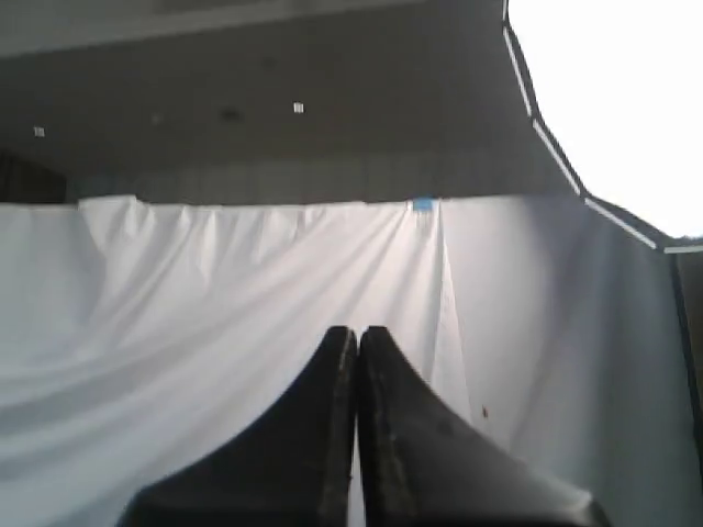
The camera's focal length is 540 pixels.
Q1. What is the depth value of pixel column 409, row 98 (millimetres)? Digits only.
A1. 1722

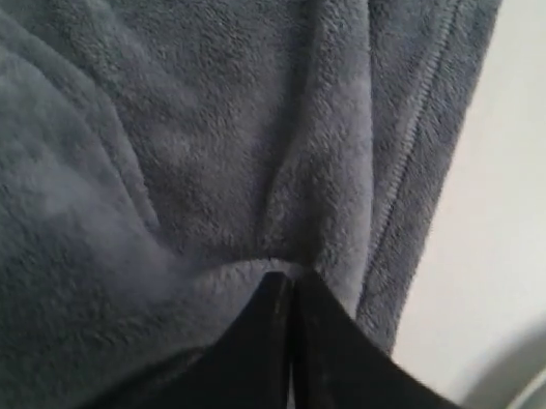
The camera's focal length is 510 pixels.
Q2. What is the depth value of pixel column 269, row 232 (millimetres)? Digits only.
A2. 225

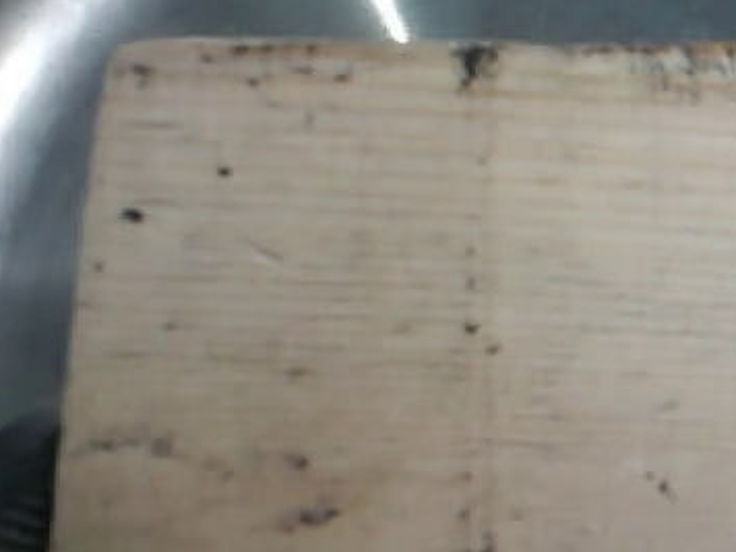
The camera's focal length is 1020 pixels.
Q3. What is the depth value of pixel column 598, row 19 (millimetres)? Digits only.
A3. 211

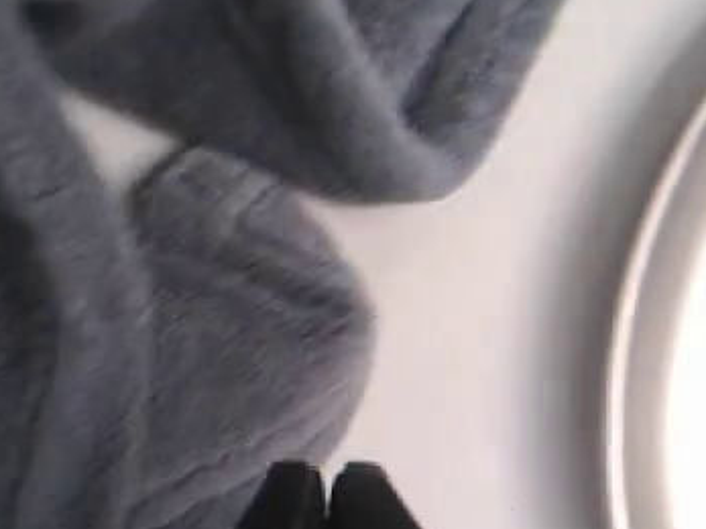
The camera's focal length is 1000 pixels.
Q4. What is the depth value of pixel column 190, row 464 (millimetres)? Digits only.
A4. 196

